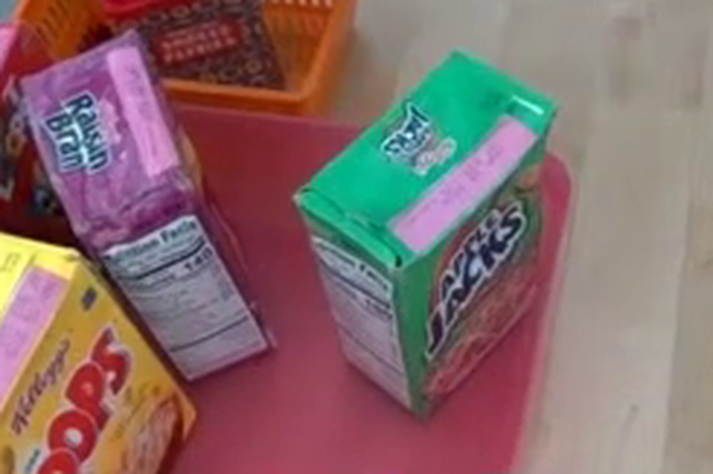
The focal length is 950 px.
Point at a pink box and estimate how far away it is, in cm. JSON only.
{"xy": [146, 193], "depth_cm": 28.6}
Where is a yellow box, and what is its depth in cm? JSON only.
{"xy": [30, 382], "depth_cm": 27.4}
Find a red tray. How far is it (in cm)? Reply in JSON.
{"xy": [312, 449], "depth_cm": 37.4}
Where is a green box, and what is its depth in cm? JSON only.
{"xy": [423, 222], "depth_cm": 27.1}
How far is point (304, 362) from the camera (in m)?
0.392
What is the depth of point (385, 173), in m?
0.278
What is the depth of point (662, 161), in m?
0.411
